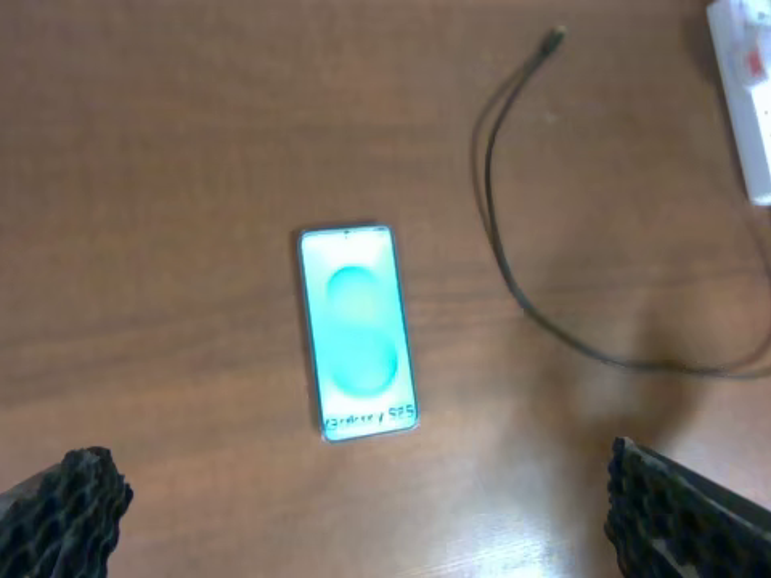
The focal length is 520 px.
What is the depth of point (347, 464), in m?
0.363
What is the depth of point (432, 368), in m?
0.389
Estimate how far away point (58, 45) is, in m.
0.351
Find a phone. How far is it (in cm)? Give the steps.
Position in the image: (346, 256)
Opposite edges: (342, 229), (371, 434)
Apparent size = sqrt((371 - 342)**2 + (434 - 229)**2) = 207 px
Real size ~ 14.7 cm
Depth = focal length * real size / apparent size = 520 * 14.7 / 207 = 36.9 cm
